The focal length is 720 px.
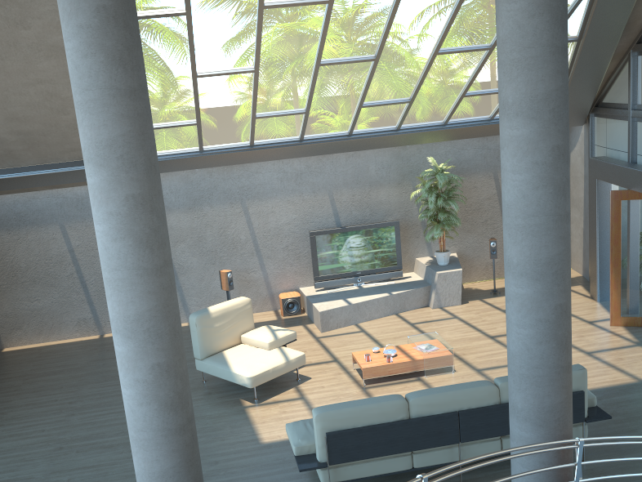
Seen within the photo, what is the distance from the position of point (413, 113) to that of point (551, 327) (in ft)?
23.4

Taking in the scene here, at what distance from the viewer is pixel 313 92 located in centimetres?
972

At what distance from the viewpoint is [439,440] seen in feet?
21.8

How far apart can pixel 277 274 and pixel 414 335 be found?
3546mm

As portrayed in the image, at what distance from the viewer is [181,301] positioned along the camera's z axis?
40.9ft

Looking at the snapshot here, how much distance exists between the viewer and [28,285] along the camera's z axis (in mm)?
11933

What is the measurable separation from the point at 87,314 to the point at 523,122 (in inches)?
386

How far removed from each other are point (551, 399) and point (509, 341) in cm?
41

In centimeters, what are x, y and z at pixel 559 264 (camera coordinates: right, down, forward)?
(138, 14, 421)

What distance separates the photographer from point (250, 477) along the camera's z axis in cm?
722

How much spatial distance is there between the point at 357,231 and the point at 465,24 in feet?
14.6

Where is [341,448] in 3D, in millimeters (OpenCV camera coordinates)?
(187, 1863, 6473)

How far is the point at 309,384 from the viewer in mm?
9423

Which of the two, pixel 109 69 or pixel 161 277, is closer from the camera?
pixel 109 69

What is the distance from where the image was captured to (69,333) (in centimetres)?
1221

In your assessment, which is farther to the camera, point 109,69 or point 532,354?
point 532,354

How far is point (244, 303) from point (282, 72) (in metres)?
3.14

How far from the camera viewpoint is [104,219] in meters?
3.72

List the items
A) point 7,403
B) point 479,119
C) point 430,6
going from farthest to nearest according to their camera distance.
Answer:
1. point 479,119
2. point 7,403
3. point 430,6

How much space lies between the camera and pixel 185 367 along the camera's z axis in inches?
159

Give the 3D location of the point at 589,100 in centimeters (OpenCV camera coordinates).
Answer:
(416, -217, 1142)

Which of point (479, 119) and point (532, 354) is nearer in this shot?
point (532, 354)

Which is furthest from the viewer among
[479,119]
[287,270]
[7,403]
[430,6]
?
[287,270]
